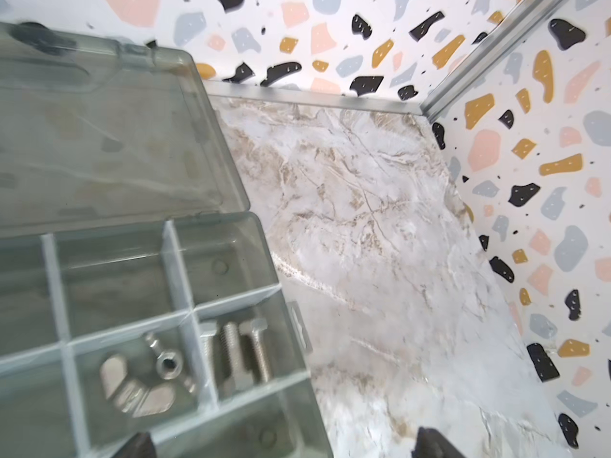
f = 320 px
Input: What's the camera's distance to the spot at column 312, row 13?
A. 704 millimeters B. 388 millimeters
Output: B
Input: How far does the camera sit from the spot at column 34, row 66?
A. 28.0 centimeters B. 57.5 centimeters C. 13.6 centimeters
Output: A
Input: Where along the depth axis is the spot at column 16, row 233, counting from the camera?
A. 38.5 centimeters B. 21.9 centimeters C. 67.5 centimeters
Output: B
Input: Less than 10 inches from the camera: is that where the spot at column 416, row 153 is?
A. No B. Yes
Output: A
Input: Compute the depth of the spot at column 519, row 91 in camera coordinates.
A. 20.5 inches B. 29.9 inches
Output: A
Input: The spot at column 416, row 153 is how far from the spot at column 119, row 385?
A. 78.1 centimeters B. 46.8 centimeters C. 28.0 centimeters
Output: B
